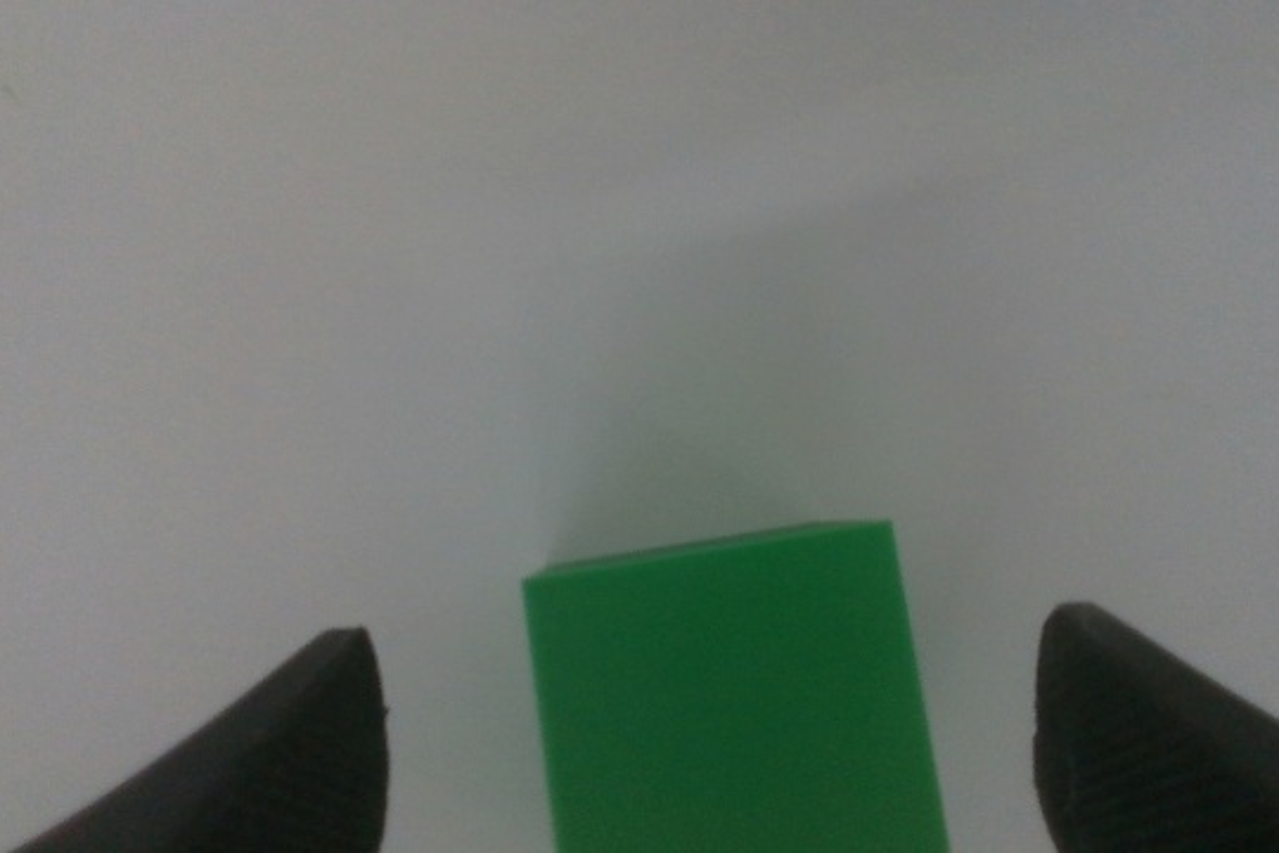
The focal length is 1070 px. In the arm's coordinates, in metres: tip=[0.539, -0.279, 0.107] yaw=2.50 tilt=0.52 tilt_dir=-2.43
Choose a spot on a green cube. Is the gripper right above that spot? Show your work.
Green cube: at (740, 690)
Where the gripper would land: (700, 690)
Error right in the picture ≈ 0.005 m
Error up in the picture ≈ 0.000 m
Picture right, in the arm's axes = (cos(yaw), sin(yaw)) = (cos(2.50), sin(2.50)) = (-0.801, 0.598)
Picture up, in the arm's axes = (-sin(yaw), cos(yaw)) = (-0.598, -0.801)
Move = error right × picture right + error up × picture up = 0.005 × (-0.801, 0.598) + 0.000 × (-0.598, -0.801) = (-0.004, 0.003) m
New position = tip + move = (0.539, -0.279) + (-0.004, 0.003) = (0.535, -0.276) m
Distance to move = √((-0.004)² + 0.003²) = 0.005 m
Lined up (within 0.02 m)? 0.005 < 0.02, so yes
